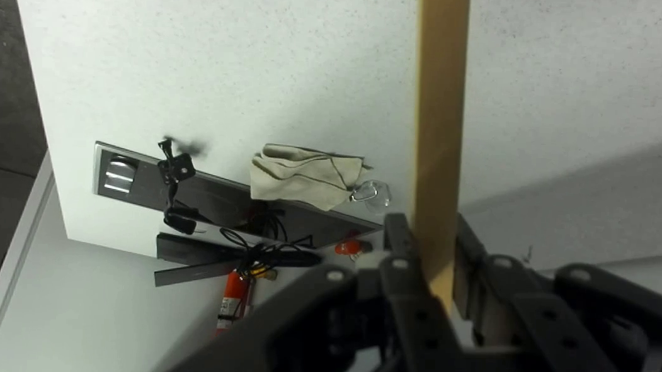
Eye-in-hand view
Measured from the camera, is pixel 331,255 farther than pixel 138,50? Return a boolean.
True
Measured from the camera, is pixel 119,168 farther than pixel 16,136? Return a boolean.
False
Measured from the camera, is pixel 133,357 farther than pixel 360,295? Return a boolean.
True
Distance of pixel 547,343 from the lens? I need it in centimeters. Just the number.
8.9
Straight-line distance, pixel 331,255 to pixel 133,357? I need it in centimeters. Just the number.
89.6
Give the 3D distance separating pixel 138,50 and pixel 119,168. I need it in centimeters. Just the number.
35.5
